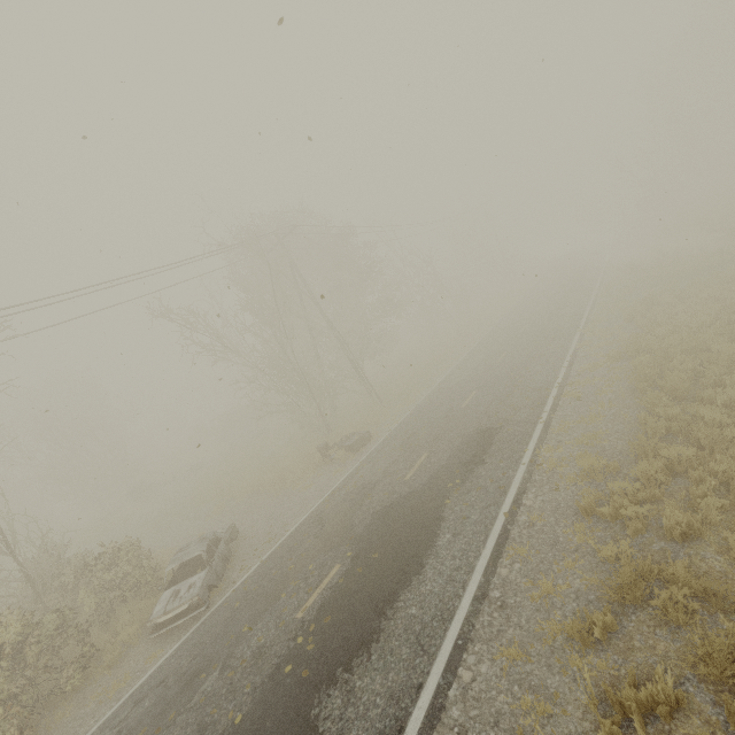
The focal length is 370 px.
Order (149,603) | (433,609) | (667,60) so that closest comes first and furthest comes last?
(433,609)
(149,603)
(667,60)

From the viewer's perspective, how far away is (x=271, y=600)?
9180mm

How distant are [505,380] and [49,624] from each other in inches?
674

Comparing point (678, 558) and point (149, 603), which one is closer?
point (678, 558)

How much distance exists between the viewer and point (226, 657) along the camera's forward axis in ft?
26.2

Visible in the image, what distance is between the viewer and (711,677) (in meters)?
4.16

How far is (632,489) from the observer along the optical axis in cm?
723

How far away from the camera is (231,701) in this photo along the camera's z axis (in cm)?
684

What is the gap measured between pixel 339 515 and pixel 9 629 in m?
8.69

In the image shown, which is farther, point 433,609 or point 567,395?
point 567,395

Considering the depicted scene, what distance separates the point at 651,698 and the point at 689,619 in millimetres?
1345

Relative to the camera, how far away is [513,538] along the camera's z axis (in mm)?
7730

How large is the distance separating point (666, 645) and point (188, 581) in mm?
11611

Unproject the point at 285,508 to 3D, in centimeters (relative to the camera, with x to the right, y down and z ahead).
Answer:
(-334, 572, 1493)

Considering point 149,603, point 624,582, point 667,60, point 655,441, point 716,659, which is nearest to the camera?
point 716,659

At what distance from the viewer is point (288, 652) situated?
7301 millimetres

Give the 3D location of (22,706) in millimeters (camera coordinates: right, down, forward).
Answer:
(-8554, 8412, 9109)

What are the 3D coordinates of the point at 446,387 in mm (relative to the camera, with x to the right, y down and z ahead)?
(4144, 1059, 19359)

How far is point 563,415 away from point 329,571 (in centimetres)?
829

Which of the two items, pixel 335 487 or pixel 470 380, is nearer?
pixel 335 487

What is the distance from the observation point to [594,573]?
621 cm

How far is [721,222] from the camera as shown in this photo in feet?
82.6
